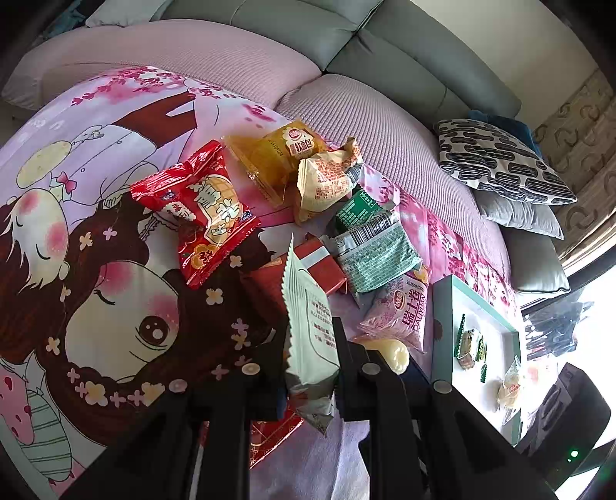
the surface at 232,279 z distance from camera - 15.9 cm
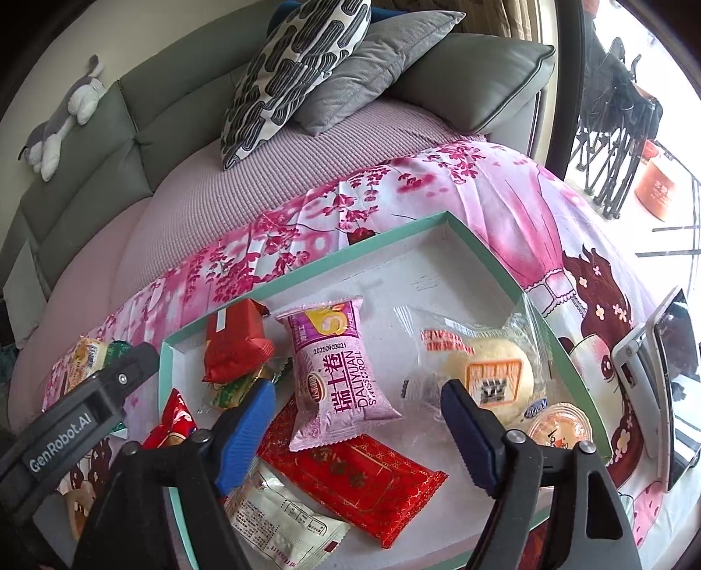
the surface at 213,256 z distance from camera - 30.4 cm
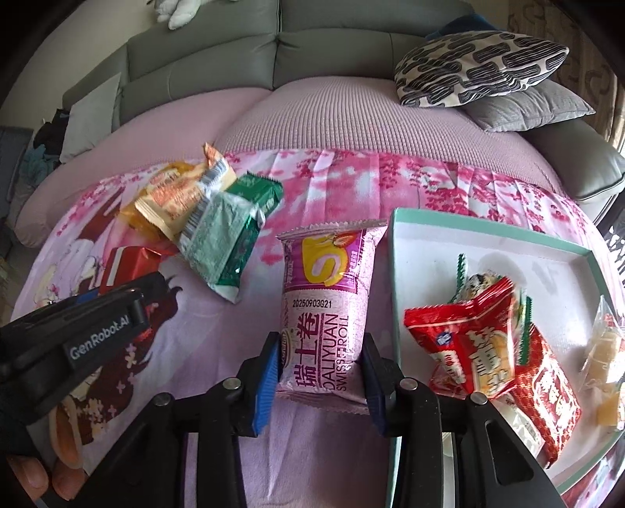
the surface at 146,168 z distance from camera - 31.1 cm
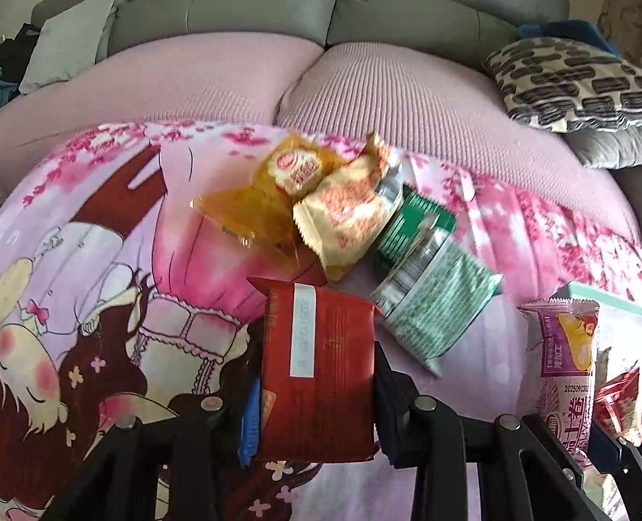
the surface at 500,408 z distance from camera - 14.0 cm
